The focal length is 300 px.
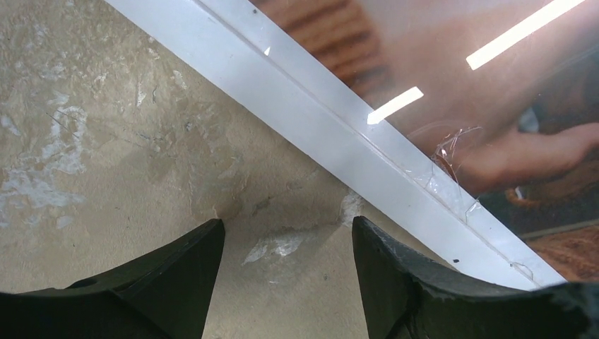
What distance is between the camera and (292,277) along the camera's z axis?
0.163 metres

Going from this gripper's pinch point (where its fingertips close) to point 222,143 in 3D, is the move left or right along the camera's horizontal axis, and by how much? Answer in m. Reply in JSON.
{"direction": "left", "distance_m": 0.030}

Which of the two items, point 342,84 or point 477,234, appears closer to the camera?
point 342,84

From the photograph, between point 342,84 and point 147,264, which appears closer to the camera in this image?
point 147,264

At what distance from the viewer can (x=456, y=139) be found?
14.0 centimetres

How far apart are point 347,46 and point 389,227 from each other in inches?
3.58

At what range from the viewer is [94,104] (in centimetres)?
12.9

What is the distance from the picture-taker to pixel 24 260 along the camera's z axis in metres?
0.139

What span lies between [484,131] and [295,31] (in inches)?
3.84

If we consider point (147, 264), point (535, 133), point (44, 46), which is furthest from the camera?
point (535, 133)

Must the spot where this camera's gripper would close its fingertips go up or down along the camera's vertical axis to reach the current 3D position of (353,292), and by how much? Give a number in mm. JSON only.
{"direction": "down", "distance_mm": 43}

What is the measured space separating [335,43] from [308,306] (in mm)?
135

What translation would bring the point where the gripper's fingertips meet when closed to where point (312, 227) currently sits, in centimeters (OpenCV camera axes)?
(1.2, 0.3, 1.0)

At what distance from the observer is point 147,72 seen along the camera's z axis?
12.9 centimetres

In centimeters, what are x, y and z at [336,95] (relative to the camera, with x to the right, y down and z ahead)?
(1.4, -3.2, 12.8)

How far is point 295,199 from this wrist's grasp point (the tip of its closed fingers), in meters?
0.013

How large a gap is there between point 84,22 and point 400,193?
155mm

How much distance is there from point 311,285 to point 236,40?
12.7 cm

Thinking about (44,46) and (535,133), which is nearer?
(44,46)

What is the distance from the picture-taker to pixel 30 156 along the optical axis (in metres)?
0.130

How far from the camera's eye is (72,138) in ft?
0.429

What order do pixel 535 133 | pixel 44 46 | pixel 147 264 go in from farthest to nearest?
pixel 535 133 → pixel 44 46 → pixel 147 264

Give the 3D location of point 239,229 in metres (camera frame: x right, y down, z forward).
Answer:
(-0.033, 0.029, 0.152)

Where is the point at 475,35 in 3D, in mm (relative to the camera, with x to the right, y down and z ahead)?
(73, -58, 128)

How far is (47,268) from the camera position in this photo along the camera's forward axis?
0.142 meters

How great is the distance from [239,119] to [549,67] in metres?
0.140

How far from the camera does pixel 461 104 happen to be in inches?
5.37
